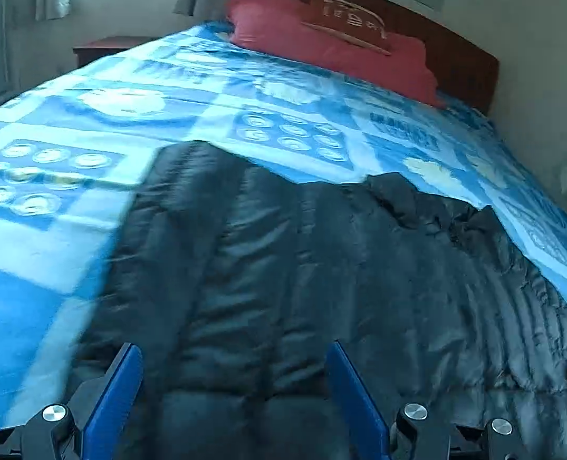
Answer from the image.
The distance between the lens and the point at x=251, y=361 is 13.9 centimetres.
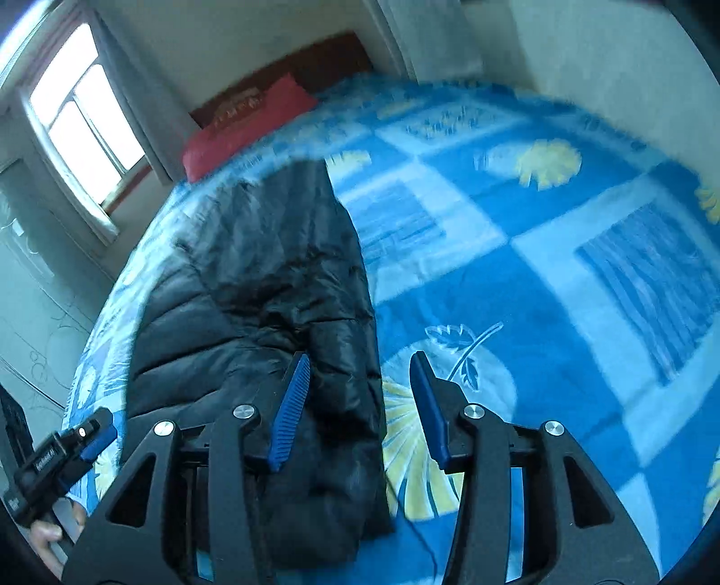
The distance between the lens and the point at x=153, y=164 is 131.4 centimetres.
